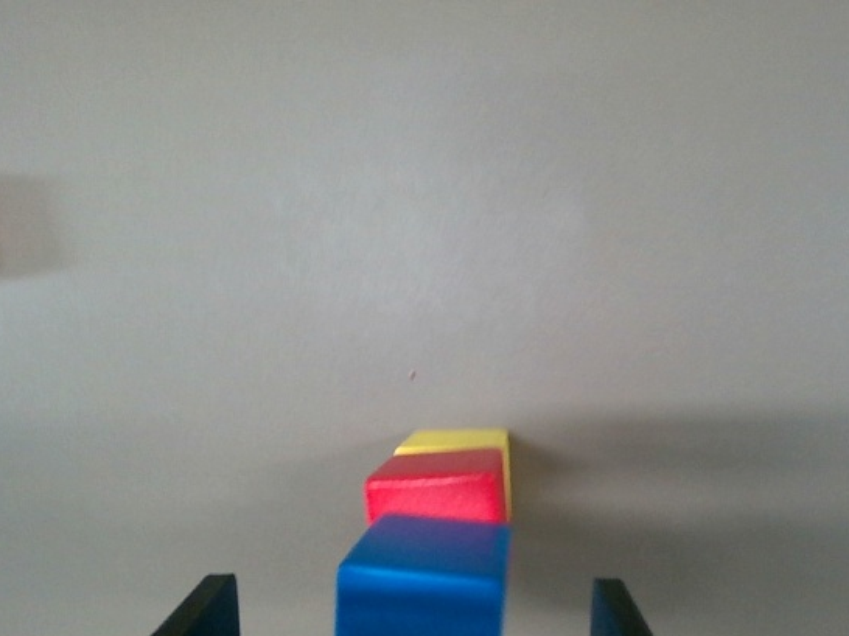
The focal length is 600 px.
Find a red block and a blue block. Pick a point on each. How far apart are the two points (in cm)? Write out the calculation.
Red block: pixel (454, 485), depth ≈ 21.3 cm
Blue block: pixel (420, 583), depth ≈ 16.1 cm
Offset in the image plane ≈ 1.9 cm
Depth offset = 21.3 - 16.1 = 5.2 cm
Straight-line distance = √(offset in the image plane² + depth offset²) = √(1.9² + 5.2²) = 5.5 cm
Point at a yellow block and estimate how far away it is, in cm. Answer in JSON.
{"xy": [473, 436], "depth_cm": 29.9}
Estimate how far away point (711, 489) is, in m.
0.30
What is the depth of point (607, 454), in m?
0.31
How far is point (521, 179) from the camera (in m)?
0.30
